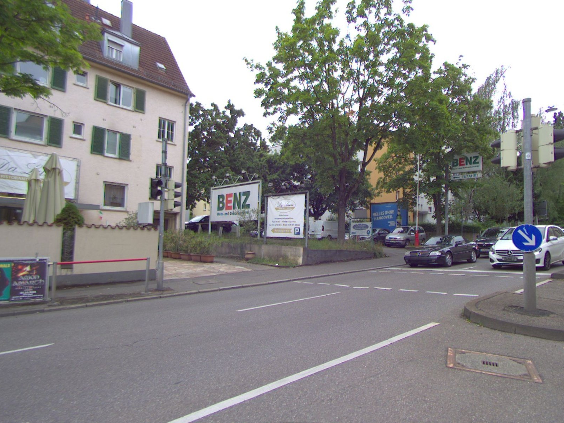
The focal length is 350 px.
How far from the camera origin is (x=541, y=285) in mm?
7901

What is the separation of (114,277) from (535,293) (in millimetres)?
11036

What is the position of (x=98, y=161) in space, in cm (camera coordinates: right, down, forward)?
(-1035, -272, 2007)

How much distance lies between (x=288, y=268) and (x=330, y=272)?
5.42 feet

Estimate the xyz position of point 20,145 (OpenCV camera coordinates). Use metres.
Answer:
(-12.92, -3.15, 17.66)

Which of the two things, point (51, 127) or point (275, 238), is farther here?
point (51, 127)

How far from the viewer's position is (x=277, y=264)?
47.6ft

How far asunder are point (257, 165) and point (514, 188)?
23830 mm

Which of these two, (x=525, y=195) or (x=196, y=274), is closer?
(x=196, y=274)

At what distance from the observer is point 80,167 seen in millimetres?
19452

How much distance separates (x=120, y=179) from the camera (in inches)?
820

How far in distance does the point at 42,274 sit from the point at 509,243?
9463 mm

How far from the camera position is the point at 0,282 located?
769cm

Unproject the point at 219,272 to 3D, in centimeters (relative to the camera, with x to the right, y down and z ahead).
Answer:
(-223, 211, 1248)

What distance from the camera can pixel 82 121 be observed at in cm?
1958

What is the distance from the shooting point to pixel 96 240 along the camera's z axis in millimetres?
10469

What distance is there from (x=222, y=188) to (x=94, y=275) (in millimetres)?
11277

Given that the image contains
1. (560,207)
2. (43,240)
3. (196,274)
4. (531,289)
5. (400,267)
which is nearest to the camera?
(531,289)

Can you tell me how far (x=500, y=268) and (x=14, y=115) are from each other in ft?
74.1

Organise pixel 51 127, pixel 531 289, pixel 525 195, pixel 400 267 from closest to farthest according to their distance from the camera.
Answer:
pixel 531 289
pixel 400 267
pixel 51 127
pixel 525 195

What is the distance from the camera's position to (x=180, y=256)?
58.0ft

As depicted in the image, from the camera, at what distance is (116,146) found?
2083 centimetres

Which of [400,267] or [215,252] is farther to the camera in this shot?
[215,252]
